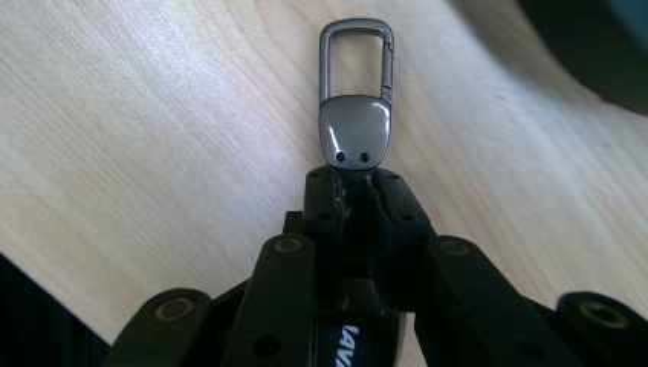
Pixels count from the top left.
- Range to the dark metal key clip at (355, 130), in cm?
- The depth is 8.7 cm.
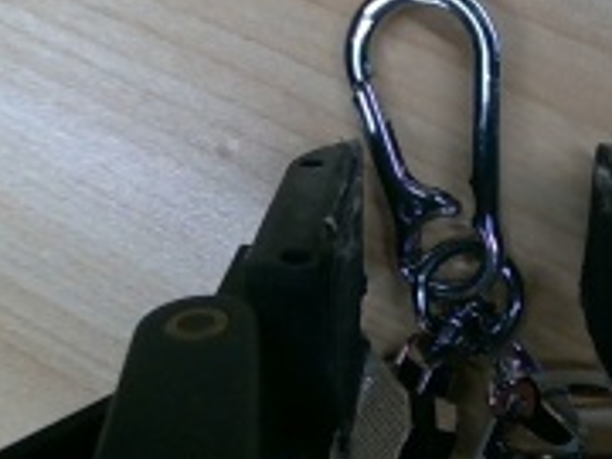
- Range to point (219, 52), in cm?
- The depth is 10.8 cm.
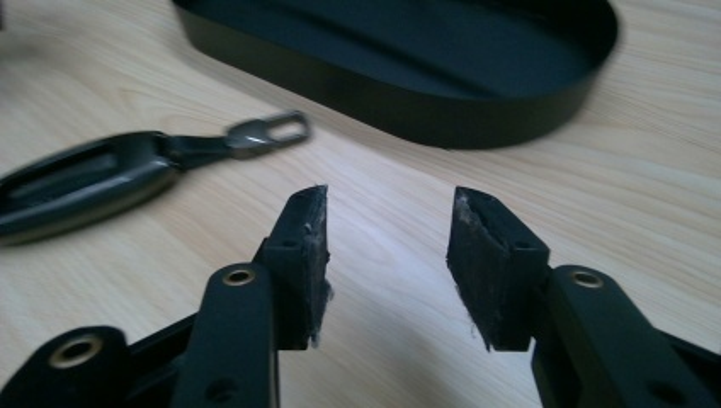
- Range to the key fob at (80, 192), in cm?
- The depth is 15.5 cm.
